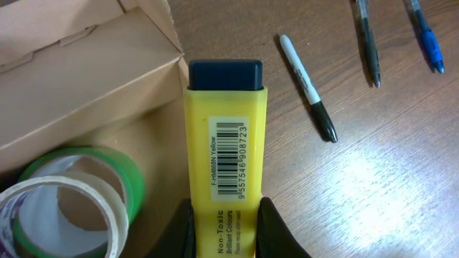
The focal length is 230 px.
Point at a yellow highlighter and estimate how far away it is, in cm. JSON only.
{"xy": [225, 95], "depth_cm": 6.7}
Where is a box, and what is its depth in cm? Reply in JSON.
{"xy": [95, 69], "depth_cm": 17.5}
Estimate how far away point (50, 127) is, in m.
0.151
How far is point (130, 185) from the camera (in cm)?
19.4
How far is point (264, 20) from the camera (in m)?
0.274
